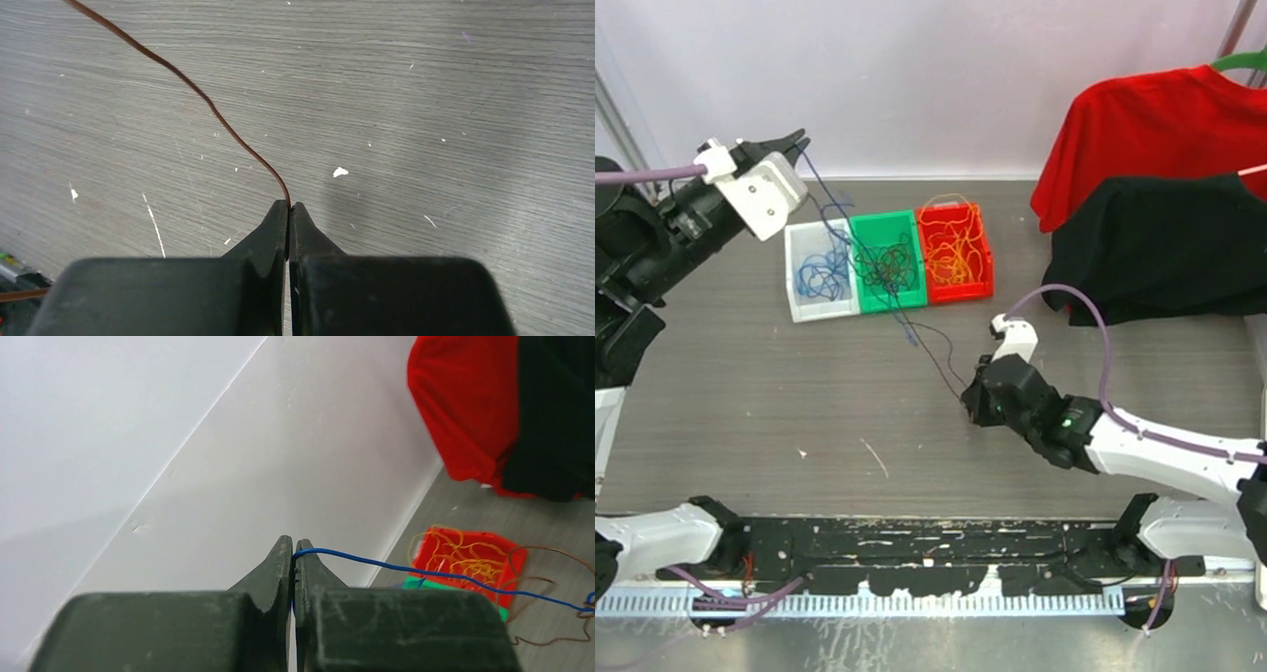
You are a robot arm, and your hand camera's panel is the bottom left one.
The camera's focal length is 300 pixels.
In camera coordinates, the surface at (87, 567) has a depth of 55 centimeters.
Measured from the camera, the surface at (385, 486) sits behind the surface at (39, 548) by 30 centimeters.
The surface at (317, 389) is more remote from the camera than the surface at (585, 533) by 17 centimeters.
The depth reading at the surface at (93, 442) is 53 centimeters.
